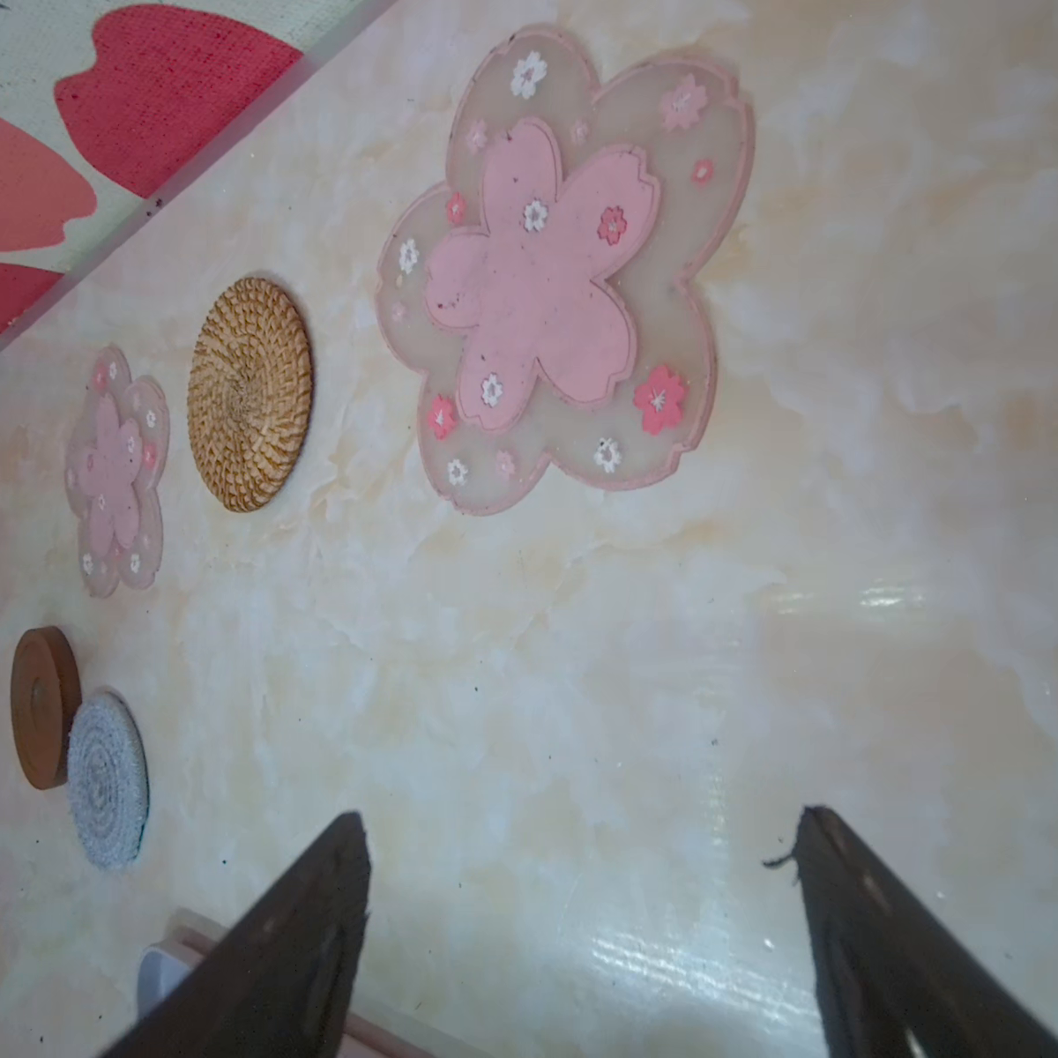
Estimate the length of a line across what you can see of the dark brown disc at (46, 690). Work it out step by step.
Real size ≈ 11.0 cm
Opposite edges: (46, 627), (46, 788)
Size in pixels = 788 − 627 = 161 px
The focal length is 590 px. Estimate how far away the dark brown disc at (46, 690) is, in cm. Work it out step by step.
Depth = focal length × real size / size in pixels = 590 × 11.0 / 161 = 40.3 cm
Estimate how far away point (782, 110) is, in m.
0.16
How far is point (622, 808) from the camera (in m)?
0.19
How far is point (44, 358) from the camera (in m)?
0.46
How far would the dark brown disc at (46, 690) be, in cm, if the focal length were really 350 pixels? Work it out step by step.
Depth = focal length × real size / size in pixels = 350 × 11.0 / 161 = 23.9 cm
